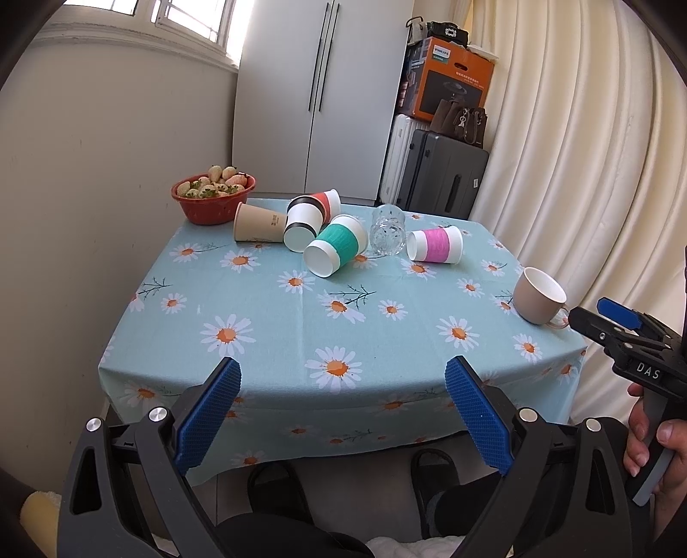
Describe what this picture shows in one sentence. An open gripper with blue pads faces a table with a flowery cloth, holding several cups, a clear glass and a basket, with a cupboard, suitcases and curtains behind it.
Judge whether the tan paper cup at pixel <258, 222> lies more than 30 cm away from the camera. Yes.
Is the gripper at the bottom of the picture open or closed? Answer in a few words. It is open.
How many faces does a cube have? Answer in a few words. Six faces
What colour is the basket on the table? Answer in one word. Red
